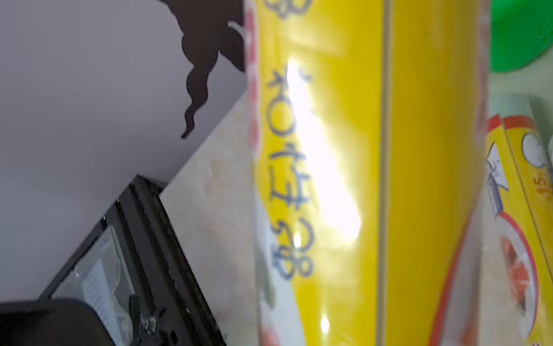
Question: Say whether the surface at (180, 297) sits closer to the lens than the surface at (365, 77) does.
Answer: No

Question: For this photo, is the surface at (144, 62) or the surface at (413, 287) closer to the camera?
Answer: The surface at (413, 287)

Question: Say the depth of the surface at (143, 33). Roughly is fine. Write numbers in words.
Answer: Fifty-three centimetres

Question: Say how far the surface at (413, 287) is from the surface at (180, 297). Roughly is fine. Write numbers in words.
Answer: Forty centimetres

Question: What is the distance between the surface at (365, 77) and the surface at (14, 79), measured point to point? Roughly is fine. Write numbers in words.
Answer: Fifty-four centimetres

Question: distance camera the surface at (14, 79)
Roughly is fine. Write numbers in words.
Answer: Fifty centimetres

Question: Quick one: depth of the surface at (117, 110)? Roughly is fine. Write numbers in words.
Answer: Fifty-six centimetres

